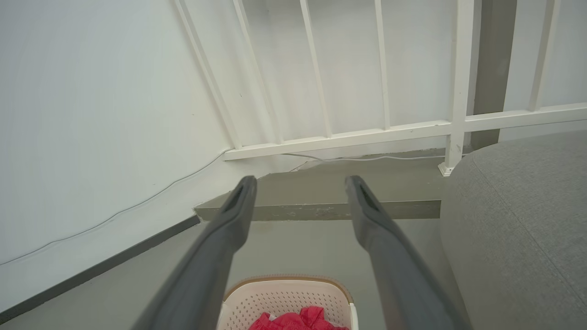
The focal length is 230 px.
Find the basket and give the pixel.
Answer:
(284, 298)

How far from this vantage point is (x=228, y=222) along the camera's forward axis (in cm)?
8.1
